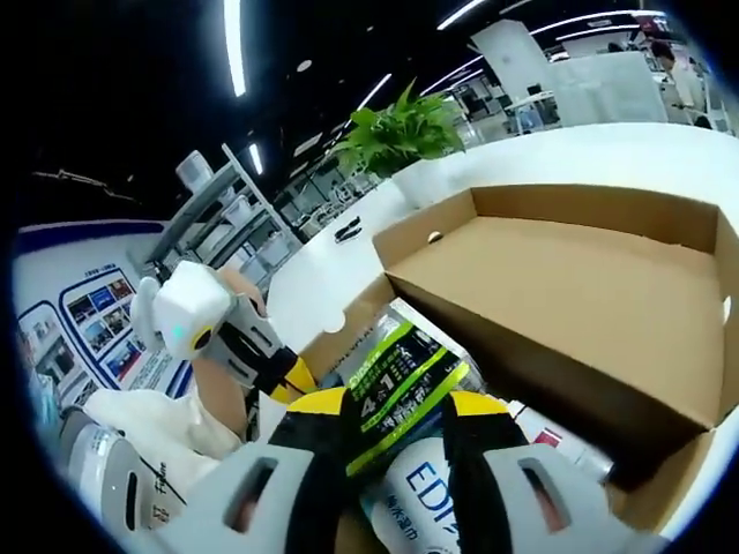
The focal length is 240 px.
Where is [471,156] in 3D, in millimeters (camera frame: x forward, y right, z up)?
(860, 336, 513)

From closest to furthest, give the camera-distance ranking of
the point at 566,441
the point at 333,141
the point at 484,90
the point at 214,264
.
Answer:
1. the point at 566,441
2. the point at 214,264
3. the point at 484,90
4. the point at 333,141

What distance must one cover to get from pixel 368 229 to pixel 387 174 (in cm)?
25.8

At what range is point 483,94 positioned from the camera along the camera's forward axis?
368.7cm

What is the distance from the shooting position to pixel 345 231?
3.319 feet

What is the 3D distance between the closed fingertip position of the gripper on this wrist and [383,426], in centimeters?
4.2

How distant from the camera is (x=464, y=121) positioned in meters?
4.276

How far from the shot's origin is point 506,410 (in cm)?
8.1

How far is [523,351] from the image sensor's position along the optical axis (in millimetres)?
113

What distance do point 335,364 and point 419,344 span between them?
4.51 inches

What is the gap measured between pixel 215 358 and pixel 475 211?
1.145 ft

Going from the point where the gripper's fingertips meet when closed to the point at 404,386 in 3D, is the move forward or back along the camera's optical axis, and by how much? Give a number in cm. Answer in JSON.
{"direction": "forward", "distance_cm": 2.6}

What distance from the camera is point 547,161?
0.435m

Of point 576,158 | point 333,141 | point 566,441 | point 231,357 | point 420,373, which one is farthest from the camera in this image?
point 333,141

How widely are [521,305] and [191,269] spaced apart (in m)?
0.243

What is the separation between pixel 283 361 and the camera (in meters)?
0.209

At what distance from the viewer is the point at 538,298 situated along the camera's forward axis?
0.123 meters

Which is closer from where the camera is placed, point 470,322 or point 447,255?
point 470,322

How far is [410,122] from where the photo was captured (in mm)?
507

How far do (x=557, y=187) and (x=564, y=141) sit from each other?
0.540 metres

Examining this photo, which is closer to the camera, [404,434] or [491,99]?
[404,434]

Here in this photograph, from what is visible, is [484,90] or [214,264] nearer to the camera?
[214,264]

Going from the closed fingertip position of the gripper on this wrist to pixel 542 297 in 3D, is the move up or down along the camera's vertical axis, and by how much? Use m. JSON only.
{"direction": "up", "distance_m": 0.046}

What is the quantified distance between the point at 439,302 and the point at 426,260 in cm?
7.2

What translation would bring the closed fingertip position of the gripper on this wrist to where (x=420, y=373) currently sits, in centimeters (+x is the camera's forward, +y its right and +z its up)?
(2.7, 1.0, -0.6)

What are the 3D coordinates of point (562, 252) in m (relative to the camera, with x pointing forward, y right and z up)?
(0.152, 0.134, 0.023)

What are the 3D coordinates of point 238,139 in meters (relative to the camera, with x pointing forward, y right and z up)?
(2.549, -2.181, 2.062)
